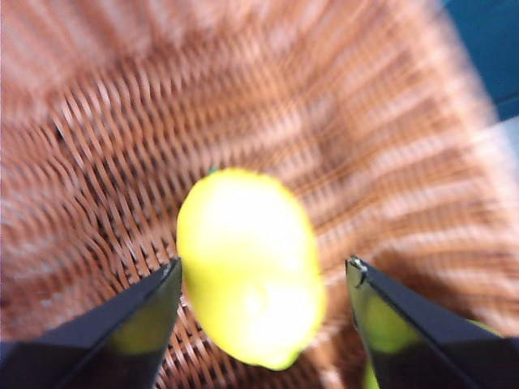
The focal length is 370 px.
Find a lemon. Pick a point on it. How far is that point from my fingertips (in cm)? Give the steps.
Where the fingertips would meet: pixel (265, 269), depth ≈ 13.3 cm
Lemon: pixel (250, 262), depth ≈ 13.2 cm
Ahead = object depth - fingertip depth = 13.2 - 13.3 = -0.1 cm
Right of the fingertips ≈ -0.5 cm
Down from the fingertips ≈ -0.2 cm
Distance = √(ahead² + right² + down²) = √((-0.1)² + (-0.5)² + (-0.2)²) = 0.5 cm
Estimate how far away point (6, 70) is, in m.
0.159
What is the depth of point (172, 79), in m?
0.192
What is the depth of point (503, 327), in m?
0.159
